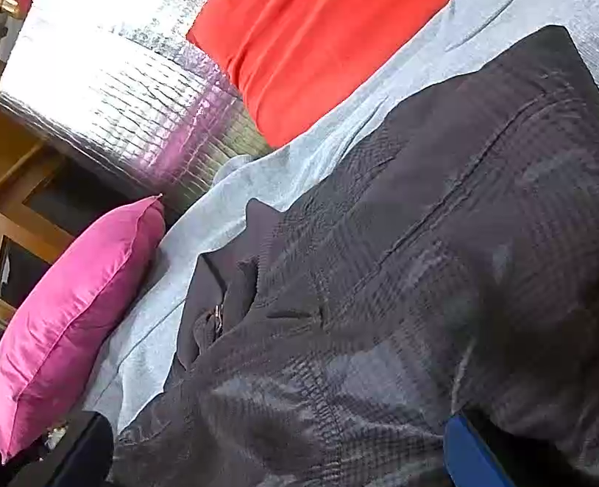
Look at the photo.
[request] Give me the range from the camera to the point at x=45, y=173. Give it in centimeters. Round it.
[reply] 92 centimeters
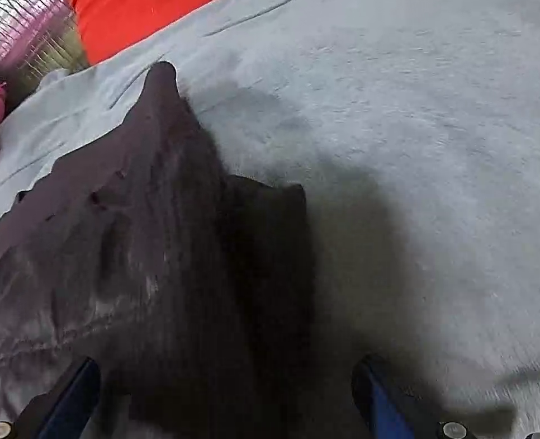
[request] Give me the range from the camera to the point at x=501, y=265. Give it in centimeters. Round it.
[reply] 11 centimeters
